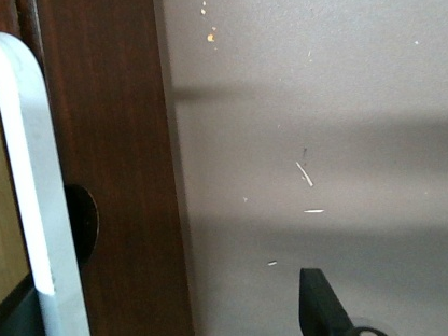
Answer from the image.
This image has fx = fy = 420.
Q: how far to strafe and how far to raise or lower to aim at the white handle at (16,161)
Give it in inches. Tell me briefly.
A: About 1.8 in to the left and 2.1 in up.
